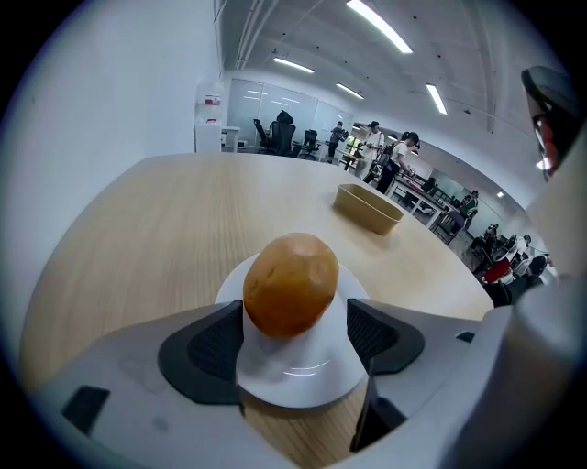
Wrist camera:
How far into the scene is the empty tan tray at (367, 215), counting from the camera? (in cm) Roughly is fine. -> 27 centimetres
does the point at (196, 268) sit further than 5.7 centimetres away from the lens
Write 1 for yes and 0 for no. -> 1
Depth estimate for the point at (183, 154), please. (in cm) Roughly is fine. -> 44 centimetres
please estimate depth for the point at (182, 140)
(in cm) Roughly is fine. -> 80 centimetres
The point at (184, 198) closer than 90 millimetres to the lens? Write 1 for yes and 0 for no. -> 0
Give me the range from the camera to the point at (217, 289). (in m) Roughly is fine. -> 0.11 metres
